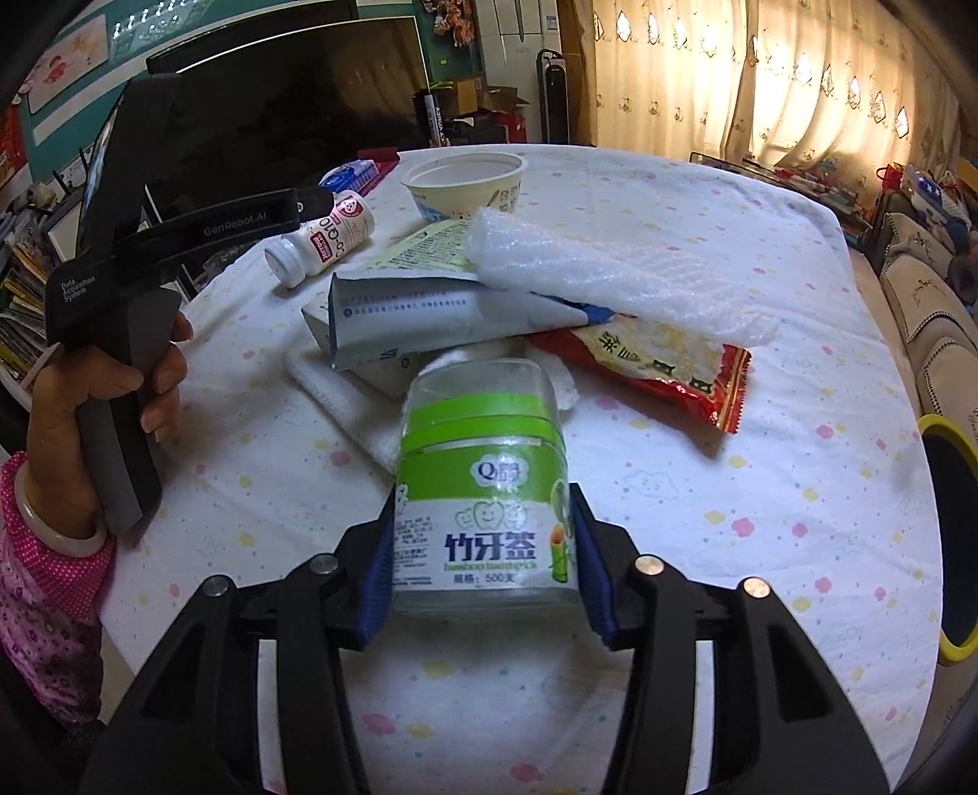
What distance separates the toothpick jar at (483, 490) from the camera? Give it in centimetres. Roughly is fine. Depth: 9 cm.
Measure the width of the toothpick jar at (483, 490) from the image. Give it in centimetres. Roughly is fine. 5 cm wide.
